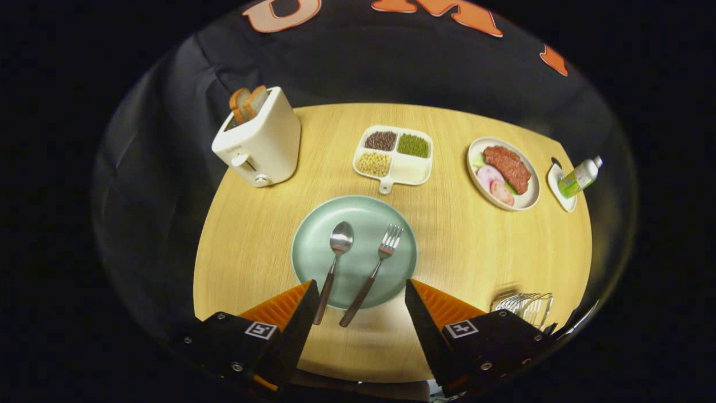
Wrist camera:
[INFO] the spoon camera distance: 295 mm
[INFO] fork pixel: (x=376, y=266)
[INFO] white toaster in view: yes
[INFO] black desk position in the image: not in the image
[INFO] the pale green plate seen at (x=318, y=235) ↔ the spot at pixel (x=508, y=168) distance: 435 mm
